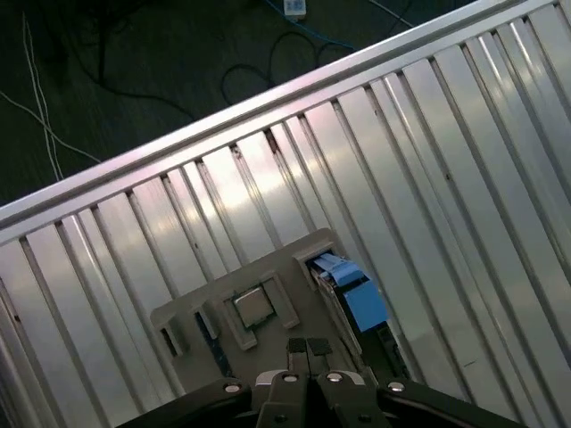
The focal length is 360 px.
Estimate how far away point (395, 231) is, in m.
0.386
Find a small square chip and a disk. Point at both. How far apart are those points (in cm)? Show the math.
Small square chip: at (254, 308), depth ≈ 35.6 cm
Disk: at (357, 301), depth ≈ 21.7 cm
Difference across the image ≈ 8.4 cm
Depth difference = 35.6 − 21.7 = 13.9 cm
Distance = √(difference across the image² + depth difference²) = √(8.4² + 13.9²) = 16.2 cm
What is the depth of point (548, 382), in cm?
38.1
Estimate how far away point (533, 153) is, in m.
0.391
